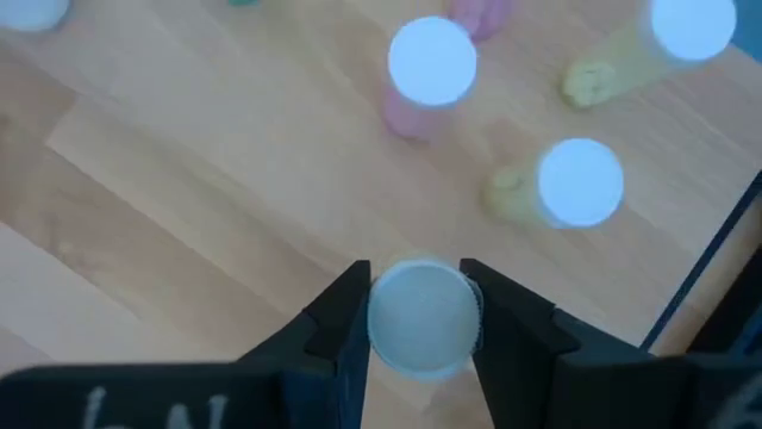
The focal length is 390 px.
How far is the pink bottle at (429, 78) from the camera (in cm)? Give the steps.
Physical size ≈ 2.4 cm
Edges: (390, 75), (472, 82)
Apparent size = √((472 - 390)² + (82 - 75)²) = 82 px
Distance = focal length · physical size / apparent size = 390 · 2.4 / 82 = 11.4 cm
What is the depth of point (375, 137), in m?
0.173
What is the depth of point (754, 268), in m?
0.220
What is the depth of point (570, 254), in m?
0.177
